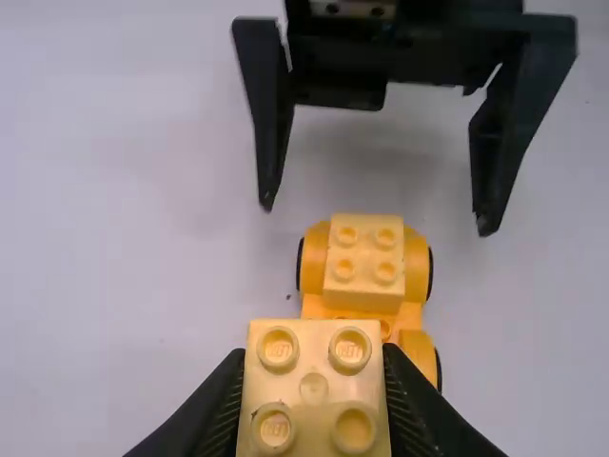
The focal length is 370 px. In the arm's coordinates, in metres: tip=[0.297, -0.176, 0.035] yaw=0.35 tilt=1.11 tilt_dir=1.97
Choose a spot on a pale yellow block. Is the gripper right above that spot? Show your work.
Pale yellow block: at (314, 381)
Spot straight below the gripper: (314, 367)
Error right in the picture ≈ 0.001 m
Error up in the picture ≈ -0.006 m
Picture right, in the arm's axes = (cos(yaw), sin(yaw)) = (cos(0.35), sin(0.35)) = (0.939, 0.343)
Picture up, in the arm's axes = (-sin(yaw), cos(yaw)) = (-0.343, 0.939)
Move = error right × picture right + error up × picture up = 0.001 × (0.939, 0.343) + (-0.006) × (-0.343, 0.939) = (0.003, -0.005) m
Target = tip + move = (0.297, -0.176) + (0.003, -0.005) = (0.300, -0.181) m
Distance to move = √(0.003² + (-0.005)²) = 0.006 m
Lined up (within 0.02 m)? 0.006 < 0.02, so yes
